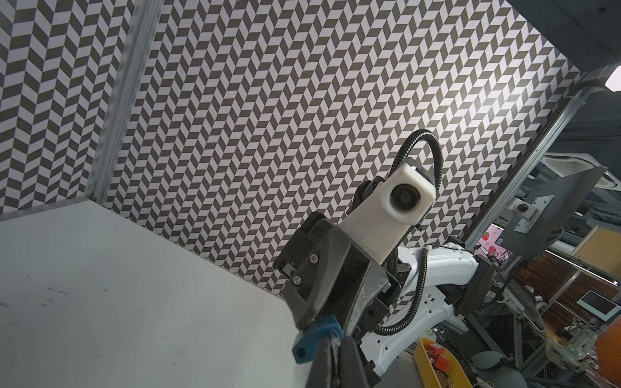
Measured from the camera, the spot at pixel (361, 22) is 23.8 inches away.
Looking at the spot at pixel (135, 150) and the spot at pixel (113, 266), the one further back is the spot at pixel (135, 150).
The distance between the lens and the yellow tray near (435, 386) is 23.3 inches.
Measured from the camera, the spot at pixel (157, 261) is 23.0 inches away.
